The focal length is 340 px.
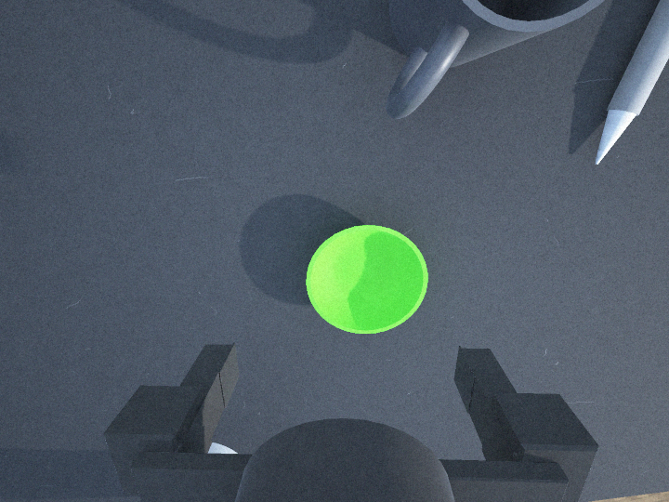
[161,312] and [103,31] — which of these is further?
[161,312]

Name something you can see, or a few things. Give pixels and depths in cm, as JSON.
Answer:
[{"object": "bowl", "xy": [367, 279], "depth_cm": 25.6}, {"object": "marker", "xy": [637, 78], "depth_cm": 19.5}]

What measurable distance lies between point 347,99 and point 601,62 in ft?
0.499

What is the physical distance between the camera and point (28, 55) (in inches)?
8.15

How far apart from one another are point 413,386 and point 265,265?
0.543 ft

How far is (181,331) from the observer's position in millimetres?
280

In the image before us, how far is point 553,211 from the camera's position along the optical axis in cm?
23.9

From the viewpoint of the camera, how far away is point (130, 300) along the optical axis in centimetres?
27.0

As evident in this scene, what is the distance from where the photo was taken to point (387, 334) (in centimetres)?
27.9

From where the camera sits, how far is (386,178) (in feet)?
0.761

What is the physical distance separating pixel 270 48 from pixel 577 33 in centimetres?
17.8

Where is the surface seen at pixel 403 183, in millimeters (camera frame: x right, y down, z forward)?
(47, -46, 233)

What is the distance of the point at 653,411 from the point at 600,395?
0.054 meters

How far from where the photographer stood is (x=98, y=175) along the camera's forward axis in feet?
0.766

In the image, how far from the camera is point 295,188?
0.235 metres

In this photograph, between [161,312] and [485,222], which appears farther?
[161,312]

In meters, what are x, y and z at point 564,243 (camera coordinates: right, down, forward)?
(0.165, -0.006, 0.247)

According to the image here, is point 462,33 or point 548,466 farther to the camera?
point 462,33
